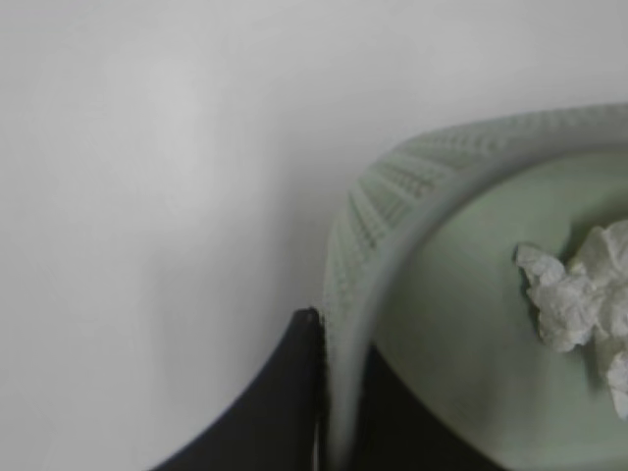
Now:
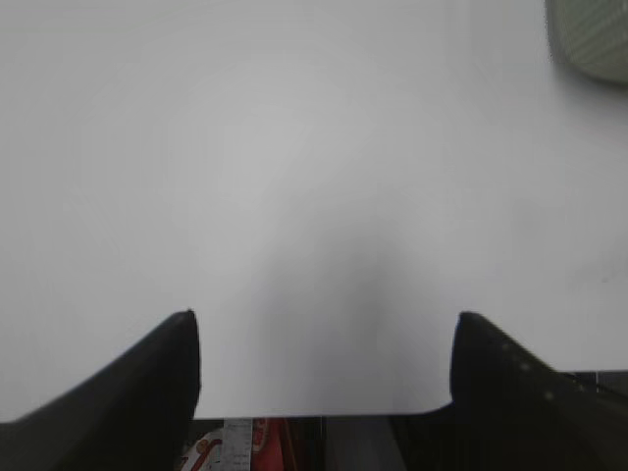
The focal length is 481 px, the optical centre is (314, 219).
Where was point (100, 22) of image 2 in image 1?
out of view
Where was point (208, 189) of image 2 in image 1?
out of view
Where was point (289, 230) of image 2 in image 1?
out of view
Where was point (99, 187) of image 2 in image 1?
out of view
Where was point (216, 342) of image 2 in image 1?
out of view
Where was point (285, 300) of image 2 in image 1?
out of view
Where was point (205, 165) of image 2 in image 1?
out of view
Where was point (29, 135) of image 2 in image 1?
out of view
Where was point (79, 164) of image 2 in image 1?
out of view
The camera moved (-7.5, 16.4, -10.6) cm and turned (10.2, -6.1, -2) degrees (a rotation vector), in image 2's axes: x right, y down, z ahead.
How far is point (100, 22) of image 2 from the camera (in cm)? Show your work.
In image 1: out of view, so can't triangulate
Estimated depth ≈ 29.8 cm
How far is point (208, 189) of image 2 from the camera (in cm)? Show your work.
In image 1: out of view, so can't triangulate
Estimated depth ≈ 29.9 cm
